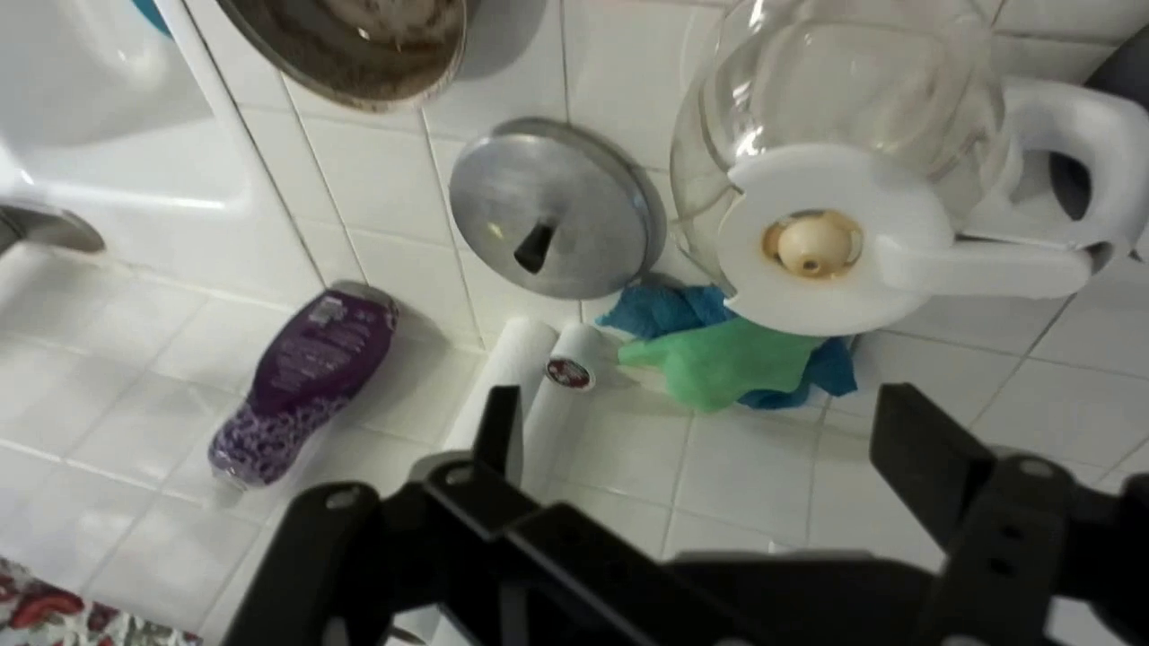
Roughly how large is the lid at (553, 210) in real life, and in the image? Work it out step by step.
True size ≈ 15.1 cm
Endpoints: (456, 165), (646, 255)
Size in the image = √((646 - 456)² + (255 - 165)²) = 210 px
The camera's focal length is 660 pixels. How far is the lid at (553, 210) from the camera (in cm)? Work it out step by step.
Distance = focal length · true size / size in the image = 660 · 15.1 / 210 = 47.5 cm
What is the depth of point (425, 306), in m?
0.65
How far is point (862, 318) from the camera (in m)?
0.30
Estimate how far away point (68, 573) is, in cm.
56.0
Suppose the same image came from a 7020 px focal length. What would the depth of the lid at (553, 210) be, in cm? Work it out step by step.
Distance = focal length · true size / size in the image = 7020 · 15.1 / 210 = 504.8 cm
